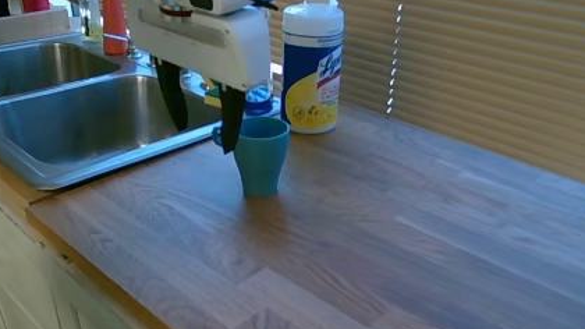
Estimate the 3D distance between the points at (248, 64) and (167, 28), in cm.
12.0
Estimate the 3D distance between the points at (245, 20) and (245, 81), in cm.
5.8
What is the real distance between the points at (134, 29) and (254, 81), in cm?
18.5
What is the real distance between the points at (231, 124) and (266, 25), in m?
0.123
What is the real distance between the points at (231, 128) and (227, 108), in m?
0.032
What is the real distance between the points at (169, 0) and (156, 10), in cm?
6.4
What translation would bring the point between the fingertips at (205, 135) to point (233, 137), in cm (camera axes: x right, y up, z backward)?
3.7, -0.7, 3.8
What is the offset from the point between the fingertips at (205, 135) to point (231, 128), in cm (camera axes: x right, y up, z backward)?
3.6, 0.1, 4.9
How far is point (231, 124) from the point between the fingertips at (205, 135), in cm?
6.5
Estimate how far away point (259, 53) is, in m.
0.537
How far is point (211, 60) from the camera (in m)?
0.566
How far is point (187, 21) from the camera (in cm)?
56.6
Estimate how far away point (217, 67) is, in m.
0.563
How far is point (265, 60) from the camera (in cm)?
54.7
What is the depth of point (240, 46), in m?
0.520
